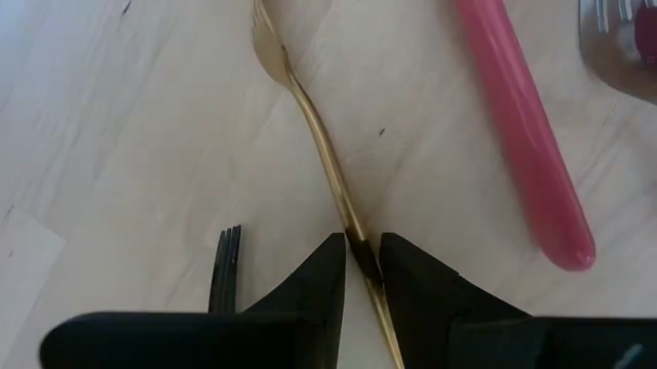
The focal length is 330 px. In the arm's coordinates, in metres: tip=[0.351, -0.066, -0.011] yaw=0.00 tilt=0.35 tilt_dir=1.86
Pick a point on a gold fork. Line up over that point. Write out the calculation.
Gold fork: pixel (268, 42)
Spot straight below the gripper: (362, 245)
Error right in the image ≈ -0.030 m
Error up in the image ≈ 0.067 m
Image right, in the arm's axes = (cos(yaw), sin(yaw)) = (cos(0.00), sin(0.00)) = (1.000, 0.000)
Image up, in the arm's axes = (-sin(yaw), cos(yaw)) = (0.000, 1.000)
Move = error right * image right + error up * image up = -0.030 * (1.000, 0.000) + 0.067 * (0.000, 1.000) = (-0.030, 0.067) m
Target = tip + move = (0.351, -0.066) + (-0.030, 0.067) = (0.321, 0.001) m
Length of the move = sqrt((-0.030)^2 + 0.067^2) = 0.073 m
Lined up to begin with (within 0.02 m)? 0.073 >= 0.02, so no
